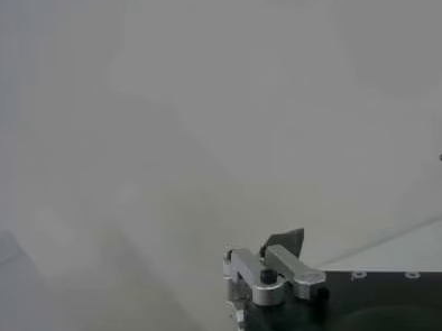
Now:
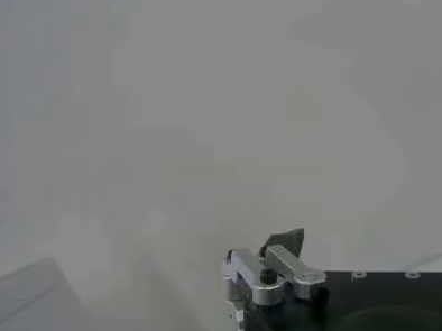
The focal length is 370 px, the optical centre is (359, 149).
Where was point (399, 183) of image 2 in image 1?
[378, 153]
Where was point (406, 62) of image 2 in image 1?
[385, 26]
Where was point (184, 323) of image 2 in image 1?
[157, 297]
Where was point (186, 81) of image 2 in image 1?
[152, 43]
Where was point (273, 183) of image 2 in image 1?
[246, 152]
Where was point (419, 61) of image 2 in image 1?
[398, 25]
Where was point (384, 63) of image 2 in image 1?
[362, 27]
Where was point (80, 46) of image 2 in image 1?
[32, 3]
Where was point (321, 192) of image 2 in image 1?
[297, 162]
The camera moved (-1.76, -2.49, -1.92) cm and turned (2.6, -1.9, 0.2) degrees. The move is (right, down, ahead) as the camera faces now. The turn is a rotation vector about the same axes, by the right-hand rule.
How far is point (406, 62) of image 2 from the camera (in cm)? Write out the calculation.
Match in image 1: (385, 26)
Lens distortion: small
Without the rotation = (385, 26) rotated by (-2.6, 1.9, -0.2) degrees = (397, 44)
Shift in y = 44 - 62 = -18 px
Pixels from centre = 44 - 149 = -105 px
Depth = (focal length * move down - pixels from centre * move ahead) / shift = (370 * (-2.49) - (-105) * (-1.92)) / (-18) = (-921.3 - 201.6) / (-18) = -1122.9 / (-18) = 62.4 cm
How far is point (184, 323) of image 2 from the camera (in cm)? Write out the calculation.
Match in image 1: (157, 297)
Lens distortion: small
Without the rotation = (157, 297) rotated by (-2.6, 1.9, -0.2) degrees = (169, 315)
Shift in x = 169 - 184 = -15 px
Pixels from centre = 169 - 359 = -190 px
Depth = (focal length * move right - pixels from centre * move ahead) / shift = (370 * (-1.76) - (-190) * (-1.92)) / (-15) = (-651.2 - 364.8) / (-15) = -1016 / (-15) = 67.7 cm
